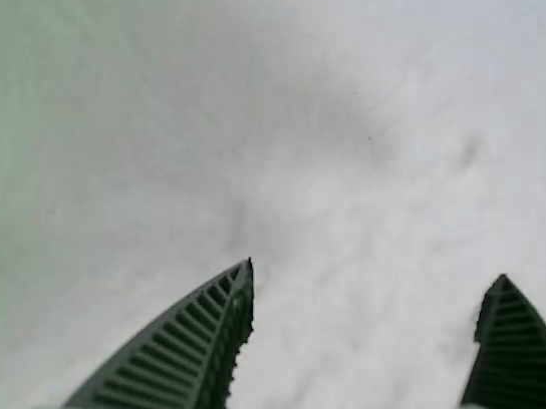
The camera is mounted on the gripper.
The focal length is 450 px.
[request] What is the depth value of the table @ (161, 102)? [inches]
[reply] 5.8 inches
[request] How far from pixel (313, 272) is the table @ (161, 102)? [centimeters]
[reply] 7.7 centimeters
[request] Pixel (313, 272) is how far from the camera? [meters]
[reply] 0.158 meters
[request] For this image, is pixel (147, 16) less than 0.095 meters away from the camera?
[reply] No
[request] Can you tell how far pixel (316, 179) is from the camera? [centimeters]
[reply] 15.7 centimeters
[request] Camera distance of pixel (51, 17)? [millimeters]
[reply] 143 millimeters
